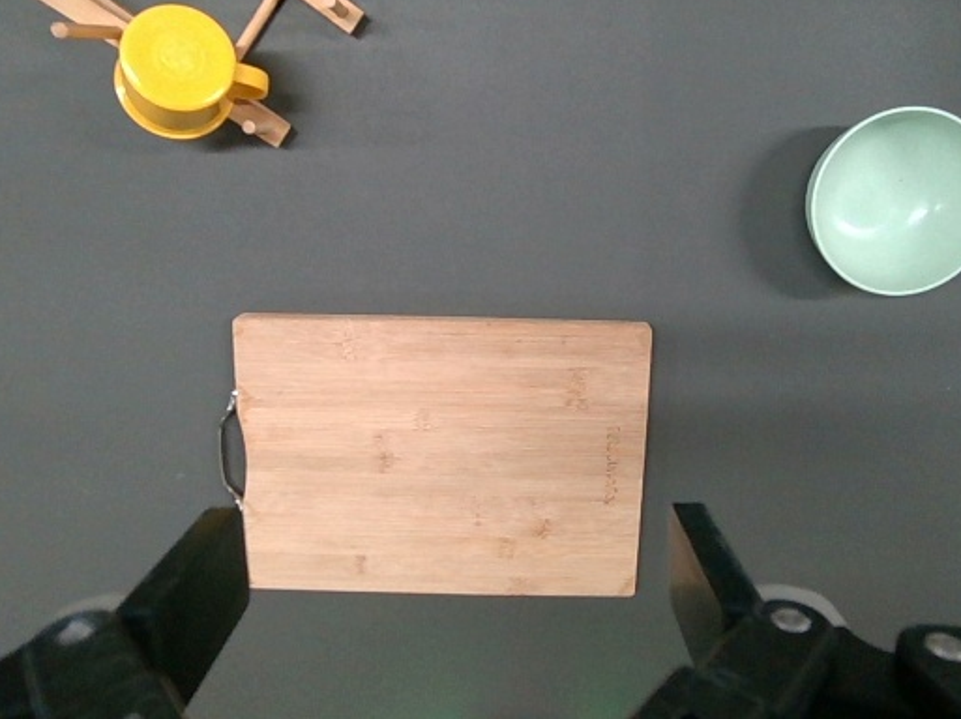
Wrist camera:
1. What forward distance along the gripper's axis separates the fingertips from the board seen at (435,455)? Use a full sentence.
For the fingertips to be even with the board seen at (435,455), the arm must advance 16.5 inches.
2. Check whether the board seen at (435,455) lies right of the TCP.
Nope
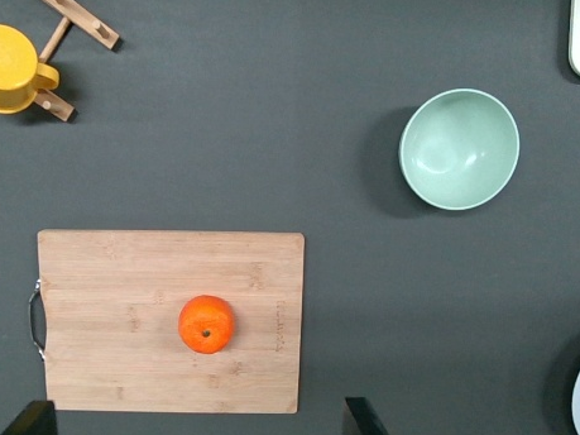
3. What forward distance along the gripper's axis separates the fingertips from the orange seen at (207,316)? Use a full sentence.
For the fingertips to be even with the orange seen at (207,316), the arm must advance 15.8 inches.
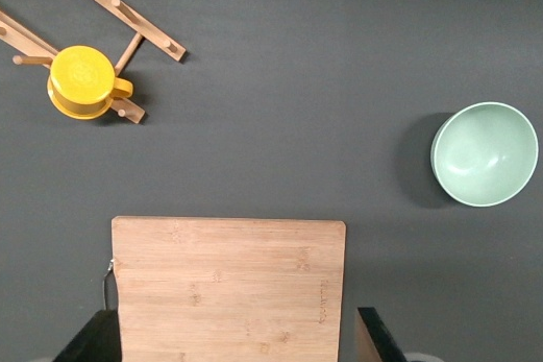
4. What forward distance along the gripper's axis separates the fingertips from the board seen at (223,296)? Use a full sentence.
For the fingertips to be even with the board seen at (223,296), the arm must advance 16.2 inches.
